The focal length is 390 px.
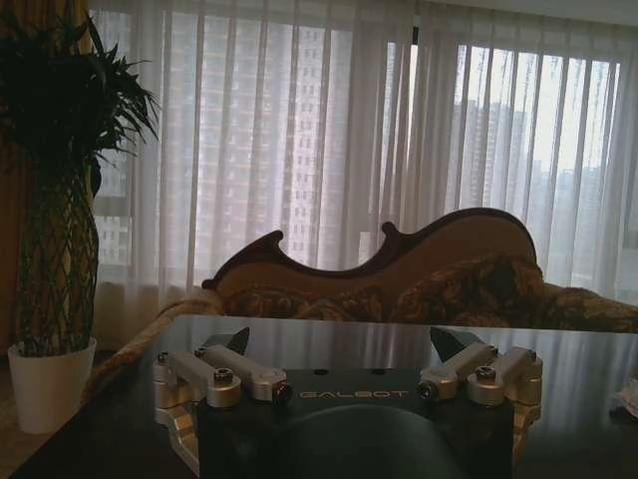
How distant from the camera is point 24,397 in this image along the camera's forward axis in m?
1.620

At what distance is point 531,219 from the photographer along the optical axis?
8.727 feet

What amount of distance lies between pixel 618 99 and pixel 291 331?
3143 mm

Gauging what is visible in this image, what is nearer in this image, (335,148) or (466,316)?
(466,316)

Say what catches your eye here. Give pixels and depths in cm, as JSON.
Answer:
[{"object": "tabletop", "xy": [349, 334], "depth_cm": 62.1}]

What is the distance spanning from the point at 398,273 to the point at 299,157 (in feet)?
3.350

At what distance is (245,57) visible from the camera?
240.4cm

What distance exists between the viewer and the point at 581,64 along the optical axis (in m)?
2.634

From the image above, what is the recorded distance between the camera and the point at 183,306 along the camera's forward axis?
5.030 ft

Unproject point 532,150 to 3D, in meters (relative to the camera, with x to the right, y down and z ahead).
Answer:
(1.440, -0.637, 2.644)

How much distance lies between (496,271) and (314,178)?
124.2 cm

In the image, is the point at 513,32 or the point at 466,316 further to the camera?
the point at 513,32

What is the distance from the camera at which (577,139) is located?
266.4 centimetres

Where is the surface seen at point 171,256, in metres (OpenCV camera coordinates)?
(-0.923, 0.079, 2.448)

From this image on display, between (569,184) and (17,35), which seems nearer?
(17,35)

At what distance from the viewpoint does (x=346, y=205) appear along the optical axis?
8.303ft

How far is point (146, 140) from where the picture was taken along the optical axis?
2.386 m

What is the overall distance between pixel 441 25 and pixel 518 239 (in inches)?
59.92
